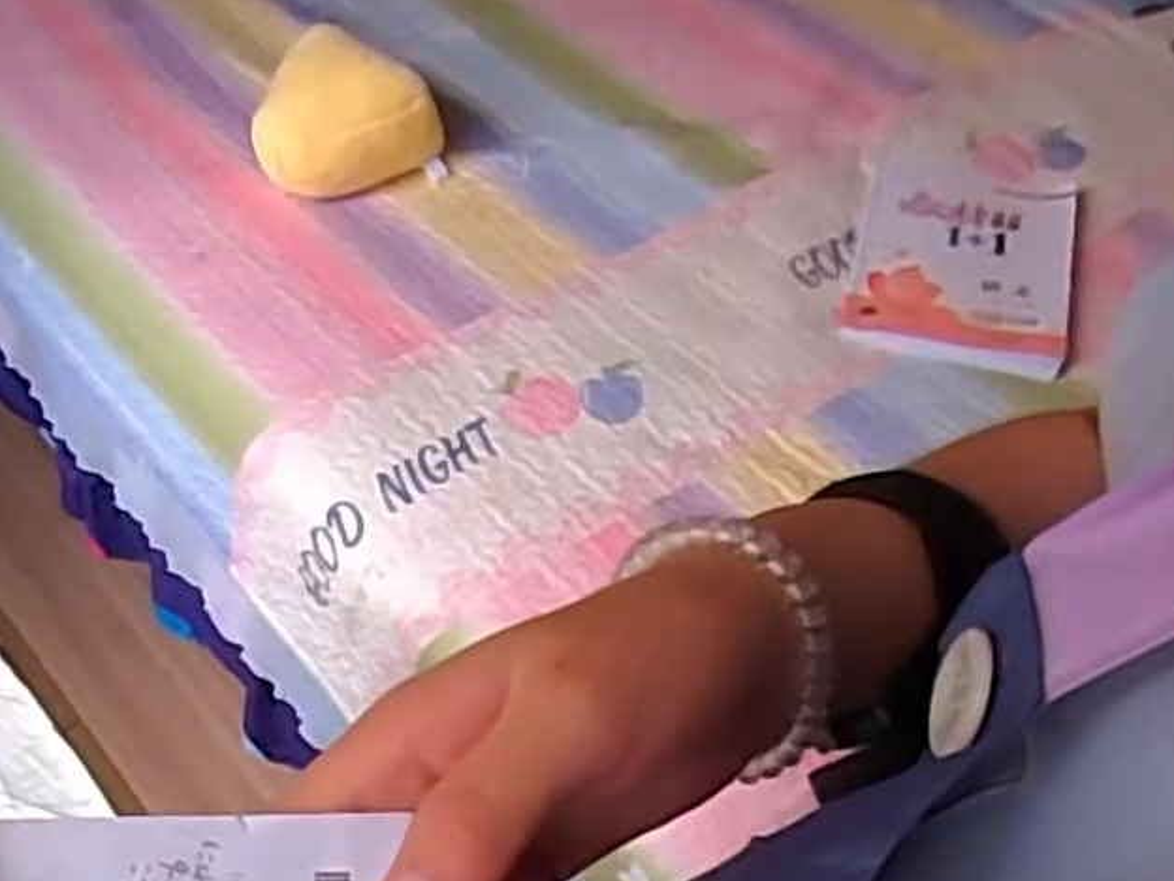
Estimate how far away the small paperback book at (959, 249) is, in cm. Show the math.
Opposite edges: (851, 242), (1074, 285)
Actual span ≈ 23.2 cm
Span in the image = √((1074 − 851)² + (285 − 242)²) = 227 px
Focal length ≈ 1250 px
Depth = focal length × actual span ÷ span in the image = 1250 × 23.2 ÷ 227 = 127.8 cm
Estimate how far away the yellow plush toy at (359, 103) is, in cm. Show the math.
Opposite edges: (249, 128), (445, 128)
Actual span ≈ 20.5 cm
Span in the image = 445 − 249 = 196 px
Depth = focal length × actual span ÷ span in the image = 1250 × 20.5 ÷ 196 = 130.7 cm
